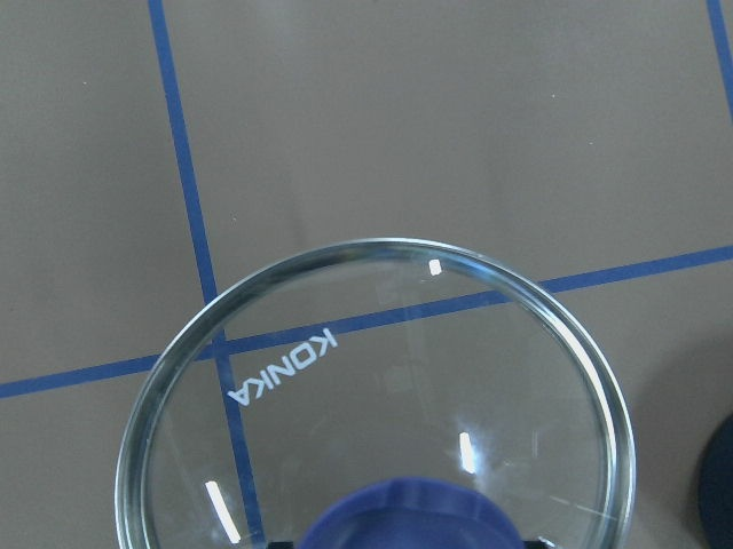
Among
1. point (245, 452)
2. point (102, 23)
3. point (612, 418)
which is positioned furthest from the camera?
point (102, 23)

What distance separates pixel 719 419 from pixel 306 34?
0.409 m

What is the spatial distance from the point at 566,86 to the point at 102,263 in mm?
356

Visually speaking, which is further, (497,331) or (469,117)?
(469,117)

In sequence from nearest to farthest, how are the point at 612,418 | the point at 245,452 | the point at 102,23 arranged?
the point at 612,418 → the point at 245,452 → the point at 102,23

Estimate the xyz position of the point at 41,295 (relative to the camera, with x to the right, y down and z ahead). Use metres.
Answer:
(-0.231, 0.013, 0.377)

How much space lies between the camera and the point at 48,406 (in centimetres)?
37.8

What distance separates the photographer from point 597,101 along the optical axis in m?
0.383

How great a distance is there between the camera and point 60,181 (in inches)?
14.85

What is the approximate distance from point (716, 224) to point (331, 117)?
0.950 feet

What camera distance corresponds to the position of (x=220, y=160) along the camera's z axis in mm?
379

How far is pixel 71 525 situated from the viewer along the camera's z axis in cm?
37.9

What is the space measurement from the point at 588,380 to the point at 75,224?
348mm

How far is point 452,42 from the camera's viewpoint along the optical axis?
38.2 cm

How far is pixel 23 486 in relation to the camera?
0.378m

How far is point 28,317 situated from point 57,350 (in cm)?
3.2

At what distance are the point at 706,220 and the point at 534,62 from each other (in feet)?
0.556

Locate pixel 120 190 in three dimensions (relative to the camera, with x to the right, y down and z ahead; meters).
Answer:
(-0.175, -0.062, 0.378)

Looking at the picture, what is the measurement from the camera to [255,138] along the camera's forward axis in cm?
38.0

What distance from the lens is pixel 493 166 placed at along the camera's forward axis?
38.3 centimetres

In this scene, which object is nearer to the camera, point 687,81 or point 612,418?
point 612,418

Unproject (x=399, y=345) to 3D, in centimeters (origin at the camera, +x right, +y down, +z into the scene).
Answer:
(2.3, 4.8, 36.7)

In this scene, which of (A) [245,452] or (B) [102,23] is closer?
(A) [245,452]
